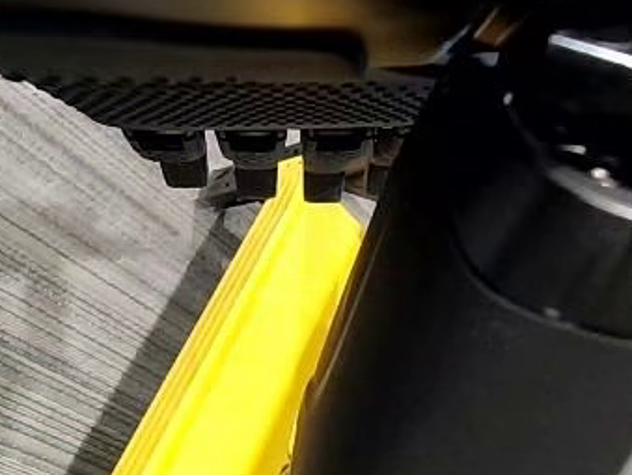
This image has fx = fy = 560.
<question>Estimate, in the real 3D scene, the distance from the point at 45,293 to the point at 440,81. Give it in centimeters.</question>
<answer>60.8 centimeters</answer>
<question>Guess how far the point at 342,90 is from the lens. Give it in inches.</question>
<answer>3.1 inches</answer>
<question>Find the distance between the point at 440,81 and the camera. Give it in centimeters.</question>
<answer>6.6 centimeters</answer>
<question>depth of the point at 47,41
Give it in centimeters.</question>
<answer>6.0 centimeters</answer>
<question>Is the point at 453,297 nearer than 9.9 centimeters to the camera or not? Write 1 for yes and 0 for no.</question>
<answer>1</answer>
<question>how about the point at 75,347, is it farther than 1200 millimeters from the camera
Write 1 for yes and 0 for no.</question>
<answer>0</answer>
